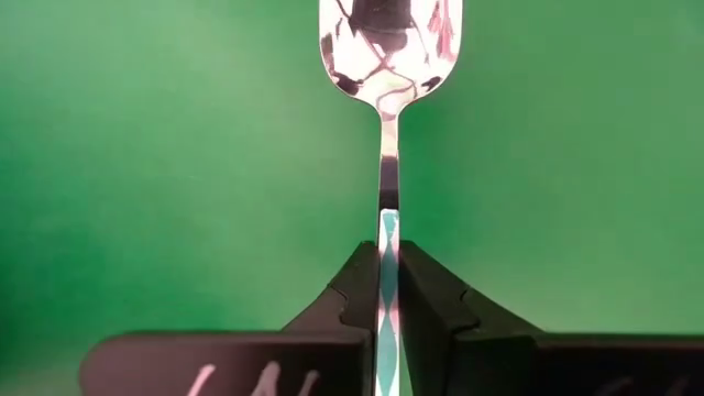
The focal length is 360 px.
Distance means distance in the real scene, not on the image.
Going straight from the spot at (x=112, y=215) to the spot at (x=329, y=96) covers 0.107 m.
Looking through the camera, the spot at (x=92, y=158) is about 0.153 m away.
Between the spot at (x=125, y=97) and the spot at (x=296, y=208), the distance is 0.087 m.
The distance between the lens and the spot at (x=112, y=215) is 0.153 m.
